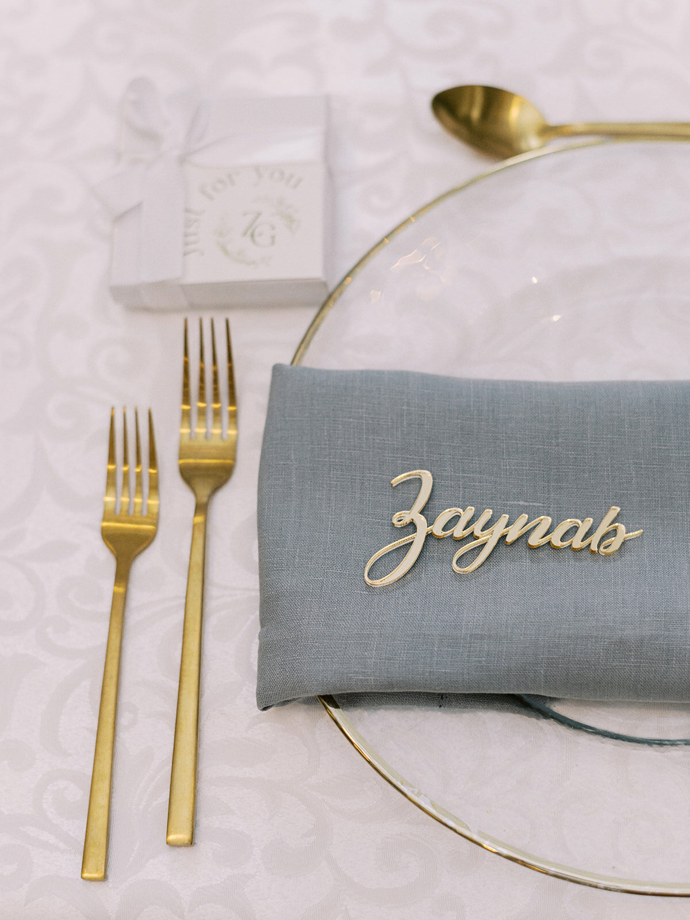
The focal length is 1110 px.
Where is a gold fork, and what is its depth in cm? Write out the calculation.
Pixel: (202, 481)
Edge pixels: (180, 846), (214, 330)
Size in pixels = sqrt((214 - 180)^2 + (846 - 330)^2) = 517 px
Physical size: about 19.7 cm
Distance from the camera = focal length * physical size / size in pixels = 1110 * 19.7 / 517 = 42.3 cm
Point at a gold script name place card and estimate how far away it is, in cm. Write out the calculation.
Pixel: (491, 536)
Edge pixels: (367, 563), (640, 530)
Size in pixels = sqrt((640 - 367)^2 + (563 - 530)^2) = 275 px
Physical size: about 9.6 cm
Distance from the camera = focal length * physical size / size in pixels = 1110 * 9.6 / 275 = 38.7 cm
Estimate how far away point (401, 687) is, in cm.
37.6
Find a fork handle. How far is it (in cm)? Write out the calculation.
Pixel: (188, 697)
Edge pixels: (179, 846), (202, 501)
Size in pixels = sqrt((202 - 179)^2 + (846 - 501)^2) = 346 px
Physical size: about 12.6 cm
Distance from the camera = focal length * physical size / size in pixels = 1110 * 12.6 / 346 = 40.4 cm
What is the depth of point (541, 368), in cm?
44.6
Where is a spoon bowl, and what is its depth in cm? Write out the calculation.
Pixel: (490, 119)
Edge pixels: (432, 100), (547, 137)
Size in pixels = sqrt((547 - 432)^2 + (137 - 100)^2) = 121 px
Physical size: about 5.6 cm
Distance from the camera = focal length * physical size / size in pixels = 1110 * 5.6 / 121 = 51.4 cm
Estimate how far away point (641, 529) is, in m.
0.386
